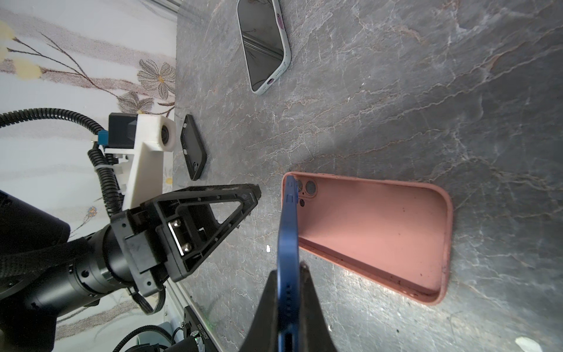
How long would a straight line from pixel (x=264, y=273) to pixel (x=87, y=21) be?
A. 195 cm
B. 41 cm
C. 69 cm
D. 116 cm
C.
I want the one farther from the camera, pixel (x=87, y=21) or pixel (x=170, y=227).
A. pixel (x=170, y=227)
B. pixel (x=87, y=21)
B.
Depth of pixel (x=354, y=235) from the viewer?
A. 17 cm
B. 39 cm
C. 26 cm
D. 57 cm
A.
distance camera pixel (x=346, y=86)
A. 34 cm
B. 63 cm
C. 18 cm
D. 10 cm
C.
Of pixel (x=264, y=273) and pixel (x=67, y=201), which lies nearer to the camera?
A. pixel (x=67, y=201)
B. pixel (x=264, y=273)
B.
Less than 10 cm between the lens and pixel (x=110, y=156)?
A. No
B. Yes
A.
